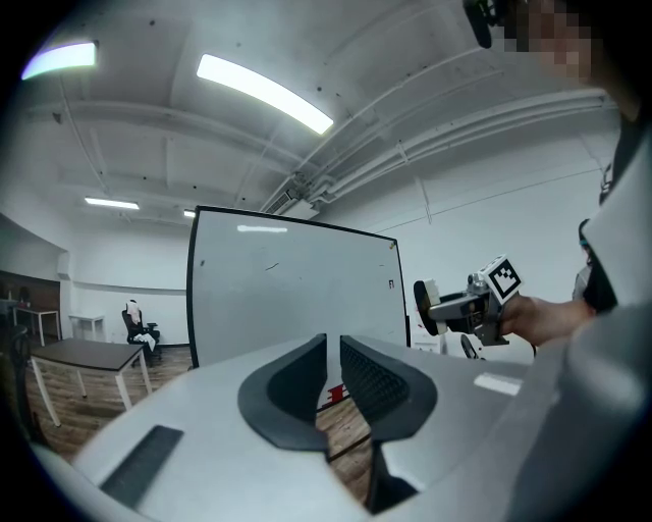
Prompt: how much farther is the spot at <253, 159> compared to the spot at <305, 229>
No need to be exact.
Response: Estimated 1.31 m.

Prompt: From this vantage point, how far off is the spot at <449, 297>? No need to be exact.
Response: Somewhere near 0.29 m.

Prompt: Depth to the spot at <235, 214>, please. No need to be exact.
Response: Roughly 0.55 m from the viewpoint.

Prompt: I want to know how far the spot at <239, 353> is from the camera. No need to be exact.
Response: About 0.46 m.

Prompt: What depth does the camera see the spot at <283, 181> at? No need to be exact.
Response: It's roughly 2.20 m from the lens.

